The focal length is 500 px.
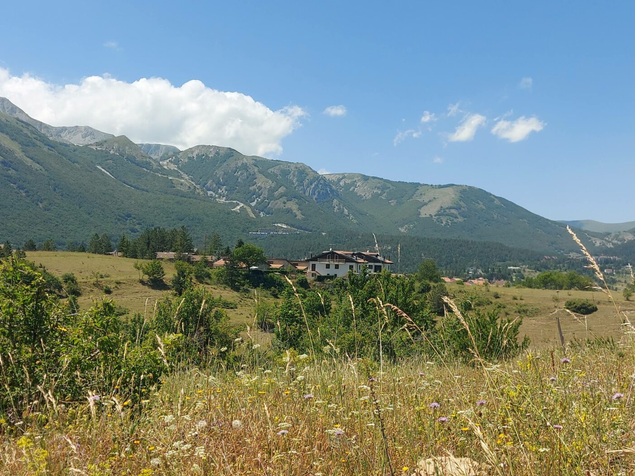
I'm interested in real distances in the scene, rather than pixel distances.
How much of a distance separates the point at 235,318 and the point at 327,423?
226 ft

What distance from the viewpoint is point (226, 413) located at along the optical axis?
4756 millimetres

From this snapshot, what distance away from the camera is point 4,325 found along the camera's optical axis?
6.35m

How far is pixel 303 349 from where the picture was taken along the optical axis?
19882 mm

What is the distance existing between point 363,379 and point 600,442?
8.10 feet

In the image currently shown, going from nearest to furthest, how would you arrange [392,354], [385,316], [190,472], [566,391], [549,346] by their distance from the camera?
[190,472], [566,391], [385,316], [549,346], [392,354]

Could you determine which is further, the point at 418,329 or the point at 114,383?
the point at 114,383

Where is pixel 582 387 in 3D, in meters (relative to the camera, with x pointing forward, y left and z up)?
(4.49, -2.35, -1.35)

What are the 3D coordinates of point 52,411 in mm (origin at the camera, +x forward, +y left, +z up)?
(4968, 2702, -1789)

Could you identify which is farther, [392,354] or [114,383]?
[392,354]

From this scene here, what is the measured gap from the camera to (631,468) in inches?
118

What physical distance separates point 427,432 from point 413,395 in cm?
90

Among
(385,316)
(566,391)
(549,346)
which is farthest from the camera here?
(549,346)

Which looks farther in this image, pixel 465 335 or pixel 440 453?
pixel 465 335

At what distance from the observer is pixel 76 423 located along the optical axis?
4.51m

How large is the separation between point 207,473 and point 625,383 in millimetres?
3928

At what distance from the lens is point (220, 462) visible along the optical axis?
139 inches

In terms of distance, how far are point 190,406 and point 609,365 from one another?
4.76m

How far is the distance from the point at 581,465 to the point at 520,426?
0.67 metres

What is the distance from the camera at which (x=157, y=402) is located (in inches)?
210

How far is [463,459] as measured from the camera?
336 centimetres

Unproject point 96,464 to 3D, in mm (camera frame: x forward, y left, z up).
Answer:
(3195, 1450, -1499)

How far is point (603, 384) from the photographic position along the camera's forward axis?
15.6 feet
